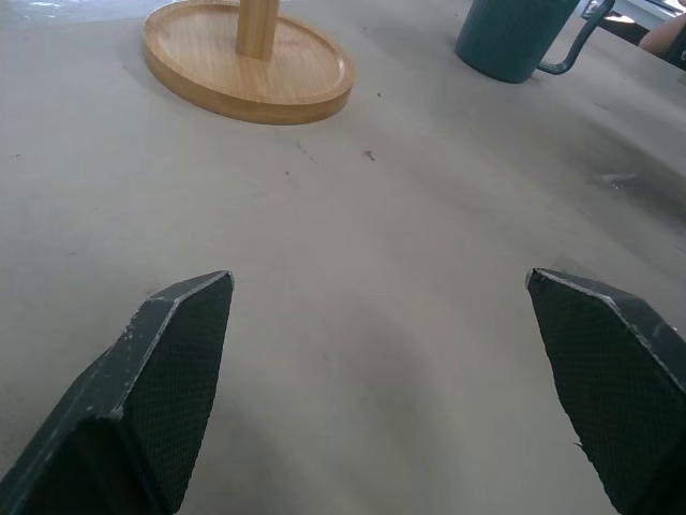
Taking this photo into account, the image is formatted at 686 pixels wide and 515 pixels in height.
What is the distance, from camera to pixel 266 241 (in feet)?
0.53

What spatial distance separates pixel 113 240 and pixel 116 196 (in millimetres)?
23

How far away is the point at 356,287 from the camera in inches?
6.23

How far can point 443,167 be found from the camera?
23.6cm

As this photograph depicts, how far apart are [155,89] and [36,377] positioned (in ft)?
0.52

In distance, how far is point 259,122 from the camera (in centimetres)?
21.9

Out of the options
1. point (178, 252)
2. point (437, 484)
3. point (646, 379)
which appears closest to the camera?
point (646, 379)

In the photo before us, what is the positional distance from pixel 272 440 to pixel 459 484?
0.05 meters

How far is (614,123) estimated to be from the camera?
0.36m

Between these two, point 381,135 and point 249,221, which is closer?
point 249,221

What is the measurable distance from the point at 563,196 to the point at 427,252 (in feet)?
0.40

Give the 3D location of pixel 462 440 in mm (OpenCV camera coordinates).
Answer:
(36, 54, 125)

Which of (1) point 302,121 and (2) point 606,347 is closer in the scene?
(2) point 606,347

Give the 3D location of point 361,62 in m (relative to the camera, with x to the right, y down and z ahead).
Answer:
(0.014, -0.143, 0.306)

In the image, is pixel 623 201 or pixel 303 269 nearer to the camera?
pixel 303 269

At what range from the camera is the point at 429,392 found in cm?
13.5

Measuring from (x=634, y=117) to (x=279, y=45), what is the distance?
1.072 feet

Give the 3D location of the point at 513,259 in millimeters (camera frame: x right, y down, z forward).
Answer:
(80, 0, 197)

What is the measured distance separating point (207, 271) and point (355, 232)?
0.07 metres

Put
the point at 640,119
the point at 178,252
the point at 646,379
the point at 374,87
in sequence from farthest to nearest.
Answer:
1. the point at 640,119
2. the point at 374,87
3. the point at 178,252
4. the point at 646,379

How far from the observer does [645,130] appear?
366 mm

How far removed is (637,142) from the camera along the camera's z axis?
1.121ft

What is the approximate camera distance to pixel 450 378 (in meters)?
0.14
